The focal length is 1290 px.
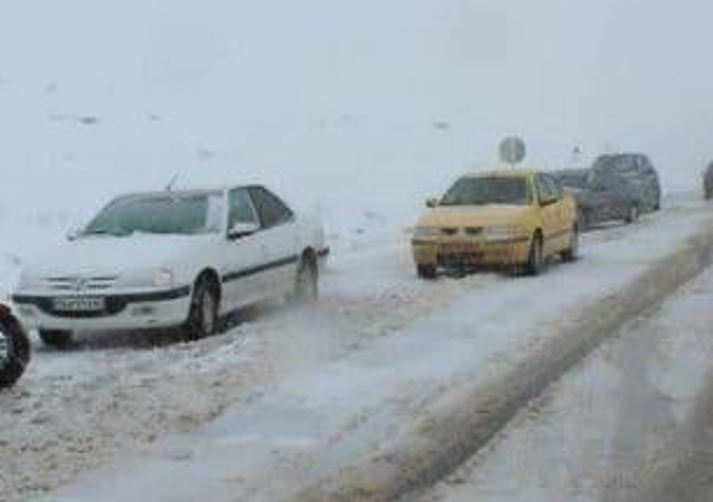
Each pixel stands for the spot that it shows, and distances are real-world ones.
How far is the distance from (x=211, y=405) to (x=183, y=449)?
122cm

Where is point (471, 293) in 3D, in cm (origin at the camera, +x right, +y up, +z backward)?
(129, -47, -1486)

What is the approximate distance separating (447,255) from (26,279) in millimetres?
6641

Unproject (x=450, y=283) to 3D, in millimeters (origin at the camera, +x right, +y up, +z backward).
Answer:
(1136, -394, -15978)

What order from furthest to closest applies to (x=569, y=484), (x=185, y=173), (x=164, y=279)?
1. (x=185, y=173)
2. (x=164, y=279)
3. (x=569, y=484)

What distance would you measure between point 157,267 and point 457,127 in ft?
184

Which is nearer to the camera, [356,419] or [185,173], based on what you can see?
[356,419]

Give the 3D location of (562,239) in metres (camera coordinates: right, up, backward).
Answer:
(2.88, 0.17, -18.44)

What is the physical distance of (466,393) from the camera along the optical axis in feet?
29.0

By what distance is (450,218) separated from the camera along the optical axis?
17.1 meters

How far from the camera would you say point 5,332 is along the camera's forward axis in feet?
31.4

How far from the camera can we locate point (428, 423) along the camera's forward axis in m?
7.94

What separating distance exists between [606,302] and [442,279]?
3487 mm

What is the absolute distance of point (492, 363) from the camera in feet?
33.0

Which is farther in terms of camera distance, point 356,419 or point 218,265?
point 218,265

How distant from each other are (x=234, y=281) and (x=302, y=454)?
544 centimetres

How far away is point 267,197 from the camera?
14.1m

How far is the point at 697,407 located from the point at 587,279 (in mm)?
7896

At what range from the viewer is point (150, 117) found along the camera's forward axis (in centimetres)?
4991

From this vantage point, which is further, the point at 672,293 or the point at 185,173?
the point at 185,173

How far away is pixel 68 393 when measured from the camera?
30.3ft

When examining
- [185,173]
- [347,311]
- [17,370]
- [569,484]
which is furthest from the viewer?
[185,173]

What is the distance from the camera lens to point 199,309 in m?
11.8
